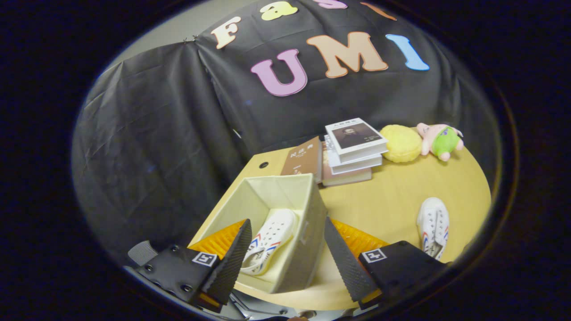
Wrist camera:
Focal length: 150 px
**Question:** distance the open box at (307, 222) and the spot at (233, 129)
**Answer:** 975 mm

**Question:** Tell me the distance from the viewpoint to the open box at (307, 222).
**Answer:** 223 mm

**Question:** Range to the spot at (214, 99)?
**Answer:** 829 mm

